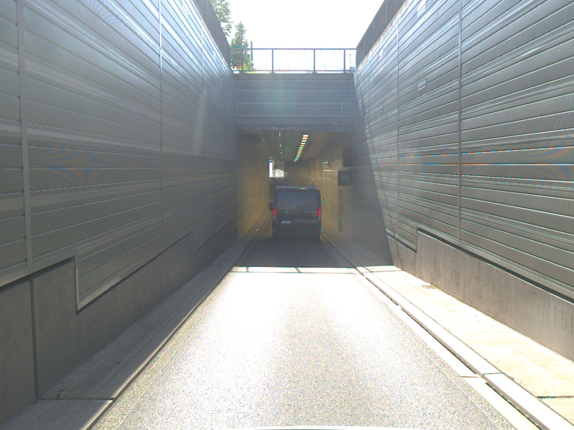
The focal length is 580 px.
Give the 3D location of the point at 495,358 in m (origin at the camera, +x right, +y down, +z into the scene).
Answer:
(2.16, 1.41, 5.95)

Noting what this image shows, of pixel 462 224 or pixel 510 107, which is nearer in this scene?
pixel 510 107

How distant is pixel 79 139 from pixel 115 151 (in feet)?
3.87

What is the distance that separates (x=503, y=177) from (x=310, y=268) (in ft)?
24.0

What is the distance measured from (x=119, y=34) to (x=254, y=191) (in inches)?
1205

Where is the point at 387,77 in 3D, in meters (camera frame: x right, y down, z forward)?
(2.79, -3.64, 15.99)

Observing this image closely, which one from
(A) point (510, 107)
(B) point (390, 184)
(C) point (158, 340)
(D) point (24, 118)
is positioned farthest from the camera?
(B) point (390, 184)

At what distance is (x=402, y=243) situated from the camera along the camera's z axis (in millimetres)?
14159

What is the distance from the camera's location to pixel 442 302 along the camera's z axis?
9196mm

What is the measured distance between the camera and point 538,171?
21.7 feet

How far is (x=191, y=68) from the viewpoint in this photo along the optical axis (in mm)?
12221

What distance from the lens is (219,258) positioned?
650 inches

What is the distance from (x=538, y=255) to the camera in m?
6.62

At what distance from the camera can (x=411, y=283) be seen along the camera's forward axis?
11.5 m

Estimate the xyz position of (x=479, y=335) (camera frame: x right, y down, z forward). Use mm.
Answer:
(2292, 1376, 6880)

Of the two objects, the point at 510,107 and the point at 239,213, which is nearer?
the point at 510,107

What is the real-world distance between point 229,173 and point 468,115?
40.5 feet

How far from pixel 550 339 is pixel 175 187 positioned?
6.59 metres

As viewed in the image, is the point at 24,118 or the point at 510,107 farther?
the point at 510,107

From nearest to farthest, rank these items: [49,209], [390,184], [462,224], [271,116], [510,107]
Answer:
[49,209], [510,107], [462,224], [390,184], [271,116]

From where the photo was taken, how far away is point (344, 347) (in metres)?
6.42

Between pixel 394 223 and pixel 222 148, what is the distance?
6.27 meters

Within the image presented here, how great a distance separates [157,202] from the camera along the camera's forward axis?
350 inches
